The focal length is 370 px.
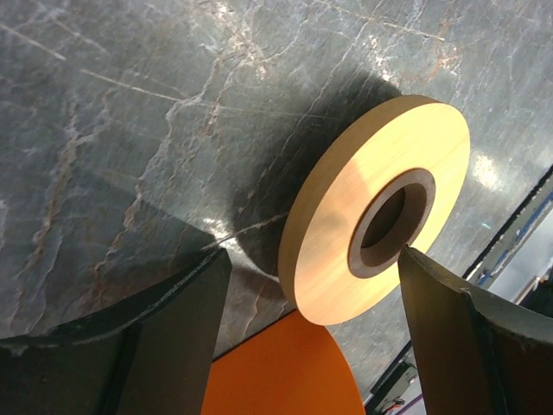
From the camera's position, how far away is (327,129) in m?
0.152

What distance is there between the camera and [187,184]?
0.127 m

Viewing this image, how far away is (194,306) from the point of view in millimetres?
108

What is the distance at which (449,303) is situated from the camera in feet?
0.289

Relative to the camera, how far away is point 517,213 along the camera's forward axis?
41.9 centimetres

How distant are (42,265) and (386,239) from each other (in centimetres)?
14.9

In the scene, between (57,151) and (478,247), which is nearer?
(57,151)

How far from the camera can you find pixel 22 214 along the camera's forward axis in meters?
0.103

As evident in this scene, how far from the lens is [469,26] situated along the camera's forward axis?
0.173 m

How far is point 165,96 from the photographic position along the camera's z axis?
0.108 meters

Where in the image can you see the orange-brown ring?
(351,217)

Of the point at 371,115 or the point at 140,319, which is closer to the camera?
the point at 140,319

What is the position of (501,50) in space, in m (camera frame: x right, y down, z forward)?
(0.130, -0.091, 0.202)

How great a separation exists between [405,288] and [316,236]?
3.8 centimetres

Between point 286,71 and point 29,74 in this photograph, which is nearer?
point 29,74

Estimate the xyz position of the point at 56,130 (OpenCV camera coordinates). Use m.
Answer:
(-0.053, -0.019, 0.097)

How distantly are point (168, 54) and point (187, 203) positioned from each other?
49 mm
